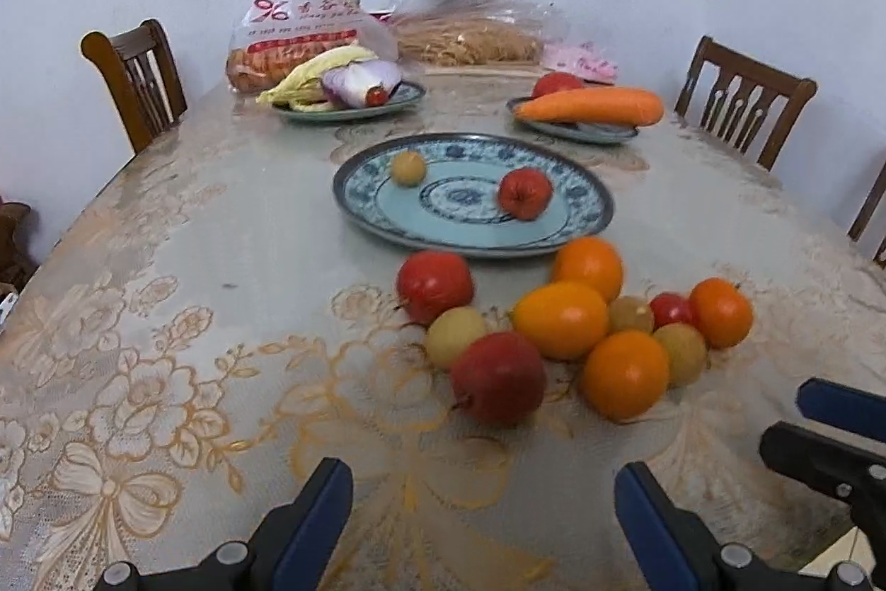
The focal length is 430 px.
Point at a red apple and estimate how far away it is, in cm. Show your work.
Pixel: (524, 192)
Edge pixels: (505, 174), (543, 212)
Size in pixels = √((543 − 505)² + (212 − 174)²) = 54 px
Physical size ≈ 3.1 cm
Distance from the camera = focal length × physical size ÷ size in pixels = 430 × 3.1 ÷ 54 = 24.7 cm
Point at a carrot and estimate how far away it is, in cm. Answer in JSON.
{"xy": [591, 106], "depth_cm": 37.1}
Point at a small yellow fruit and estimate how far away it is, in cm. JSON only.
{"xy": [407, 168], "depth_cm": 25.0}
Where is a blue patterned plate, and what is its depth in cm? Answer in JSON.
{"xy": [570, 226], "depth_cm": 24.6}
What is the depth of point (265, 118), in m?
0.402
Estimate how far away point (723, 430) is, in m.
0.162
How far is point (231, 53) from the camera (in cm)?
46.6
